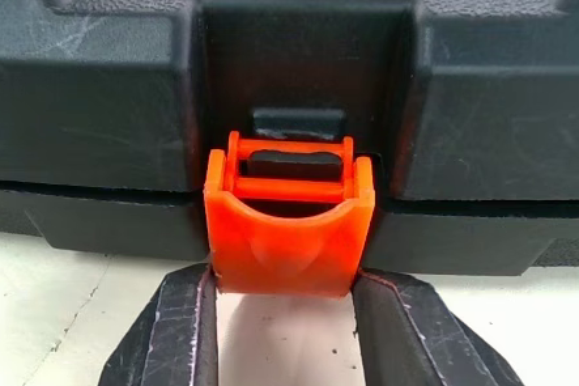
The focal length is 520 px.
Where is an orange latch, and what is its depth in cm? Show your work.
Position in the image: (290, 225)
Opposite edges: (205, 210), (371, 220)
Size in the image = √((371 − 205)² + (220 − 210)²) = 166 px
Real size ≈ 2.7 cm
Depth = focal length × real size / size in the image = 520 × 2.7 / 166 = 8.5 cm
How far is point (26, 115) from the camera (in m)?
0.086
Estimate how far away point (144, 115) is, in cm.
8.2
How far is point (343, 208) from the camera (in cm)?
8.2
